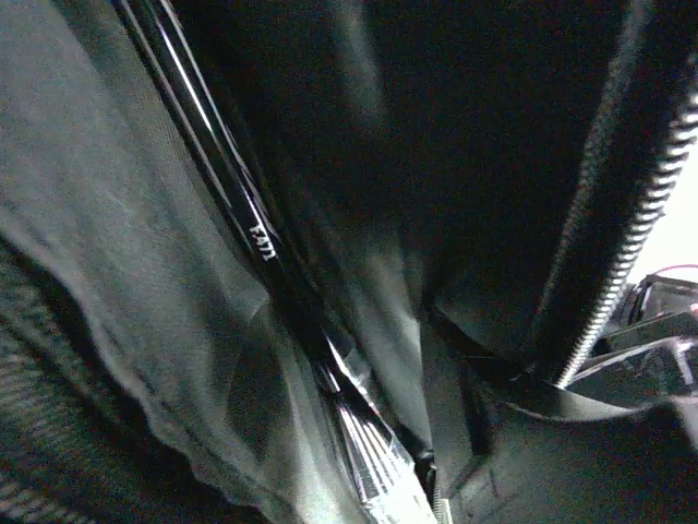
Of the point at (x=290, y=192) and the point at (x=580, y=321), the more remote from the camera is the point at (x=290, y=192).
From the camera's viewpoint, the farther of the point at (x=663, y=301) and the point at (x=492, y=269) is the point at (x=663, y=301).
Between the point at (x=563, y=456) and the point at (x=441, y=448), the one that lies farther from the camera is the point at (x=441, y=448).
The point at (x=214, y=166) sits 131 mm from the camera.
The distance separating the point at (x=663, y=301) and the point at (x=563, y=456) is roughly 417 mm.
